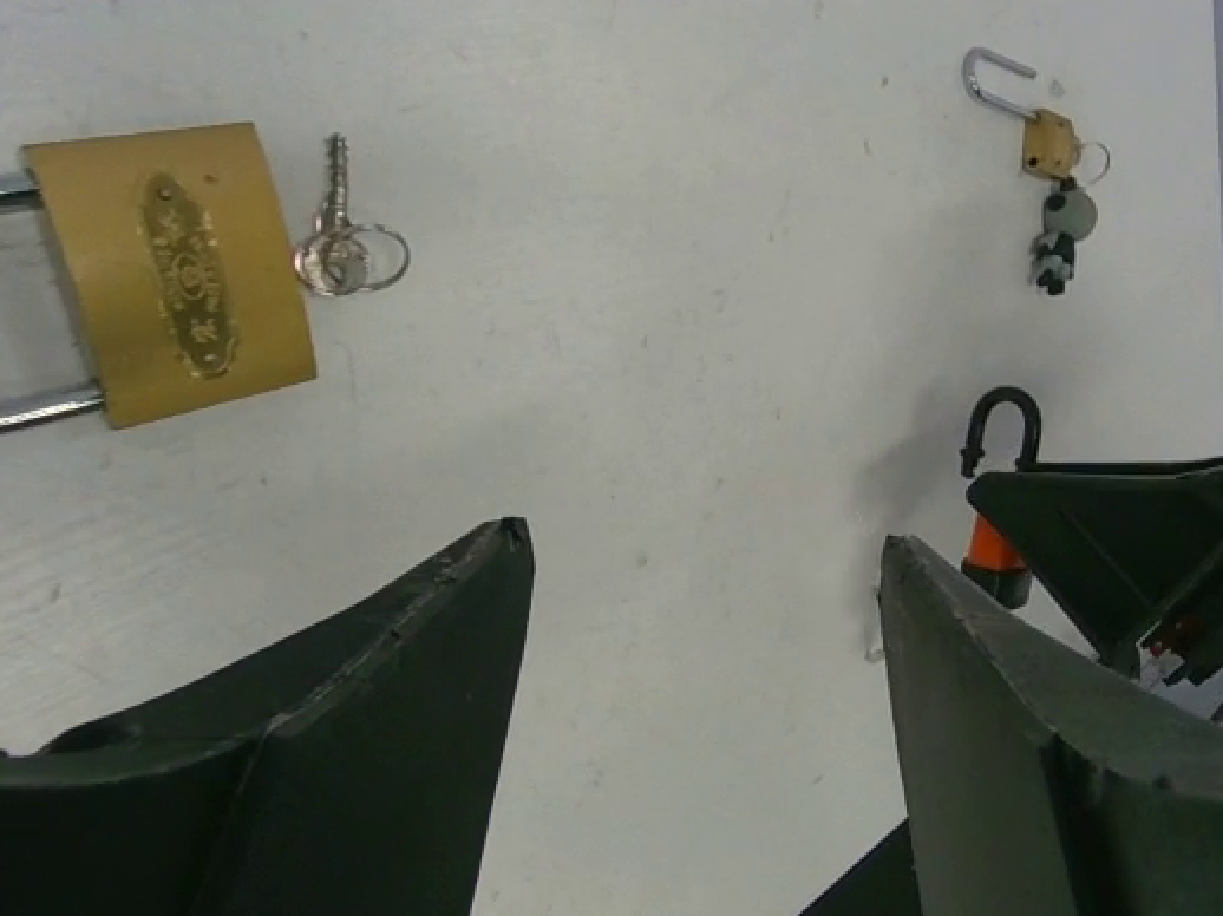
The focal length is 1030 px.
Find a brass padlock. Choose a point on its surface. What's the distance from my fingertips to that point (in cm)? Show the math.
Where the fingertips would meet: at (700, 549), depth ≈ 14.9 cm
Brass padlock: at (161, 201), depth ≈ 23.8 cm
Forward = object depth − fingertip depth = 23.8 − 14.9 = 8.9 cm
Right of the fingertips ≈ -13.0 cm
Down from the fingertips ≈ -7.1 cm
Straight-line distance = √(forward² + right² + down²) = √(8.9² + (-13.0)² + (-7.1)²) = 17.3 cm
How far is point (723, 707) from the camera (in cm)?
40.4
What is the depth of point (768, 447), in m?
0.40
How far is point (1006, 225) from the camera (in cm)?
49.4
